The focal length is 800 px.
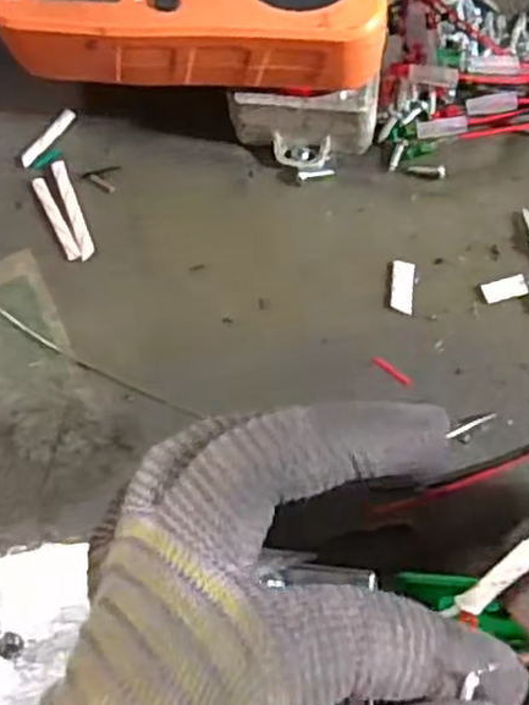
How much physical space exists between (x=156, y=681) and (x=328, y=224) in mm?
181

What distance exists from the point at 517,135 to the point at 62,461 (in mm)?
205

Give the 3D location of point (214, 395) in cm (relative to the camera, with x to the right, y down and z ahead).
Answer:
(-1.7, 1.4, 27.7)

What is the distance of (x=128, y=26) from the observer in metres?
0.245

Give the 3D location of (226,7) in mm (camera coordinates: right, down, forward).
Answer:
(-12, -108, 244)

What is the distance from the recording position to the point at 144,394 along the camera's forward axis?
0.279m

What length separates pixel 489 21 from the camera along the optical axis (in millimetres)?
310

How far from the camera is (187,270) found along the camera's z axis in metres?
0.295

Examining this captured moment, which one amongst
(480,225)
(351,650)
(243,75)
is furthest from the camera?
(480,225)

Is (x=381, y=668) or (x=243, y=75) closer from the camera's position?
(x=381, y=668)

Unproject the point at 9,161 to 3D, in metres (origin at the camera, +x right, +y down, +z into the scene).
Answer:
(-0.098, -0.073, 0.306)

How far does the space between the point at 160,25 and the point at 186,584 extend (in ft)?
0.548

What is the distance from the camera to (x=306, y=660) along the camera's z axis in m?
0.163

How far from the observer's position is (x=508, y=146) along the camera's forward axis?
29.9 cm

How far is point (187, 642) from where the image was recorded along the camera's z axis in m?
0.164

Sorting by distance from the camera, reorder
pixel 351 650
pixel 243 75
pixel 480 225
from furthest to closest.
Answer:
pixel 480 225, pixel 243 75, pixel 351 650

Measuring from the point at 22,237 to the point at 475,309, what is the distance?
16.9 cm

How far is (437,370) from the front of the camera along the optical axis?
28.0 cm

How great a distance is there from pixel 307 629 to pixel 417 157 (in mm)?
191

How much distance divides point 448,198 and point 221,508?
166 mm

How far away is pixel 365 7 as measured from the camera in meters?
0.240

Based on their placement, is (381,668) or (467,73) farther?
(467,73)
